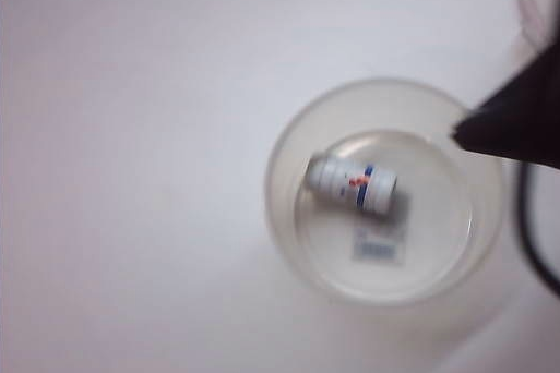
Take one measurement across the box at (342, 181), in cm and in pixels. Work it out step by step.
Physical size: about 6.7 cm
Edge pixels: (305, 171), (394, 197)
Apparent size = sqrt((394 - 305)^2 + (197 - 171)^2) = 93 px
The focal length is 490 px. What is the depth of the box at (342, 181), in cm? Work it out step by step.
Distance from the camera = focal length * physical size / apparent size = 490 * 6.7 / 93 = 35.3 cm
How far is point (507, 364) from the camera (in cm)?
36.3
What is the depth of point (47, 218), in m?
0.394
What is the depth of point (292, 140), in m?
0.393
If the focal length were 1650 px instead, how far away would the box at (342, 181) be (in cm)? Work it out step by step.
Distance from the camera = focal length * physical size / apparent size = 1650 * 6.7 / 93 = 118.9 cm
